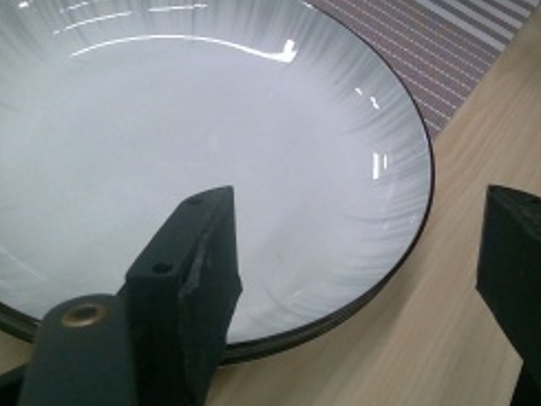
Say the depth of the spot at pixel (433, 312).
Approximately 7.3 inches.
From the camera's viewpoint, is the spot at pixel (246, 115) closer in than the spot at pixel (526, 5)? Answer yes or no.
Yes.
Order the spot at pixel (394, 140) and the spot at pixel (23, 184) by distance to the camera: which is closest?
The spot at pixel (23, 184).
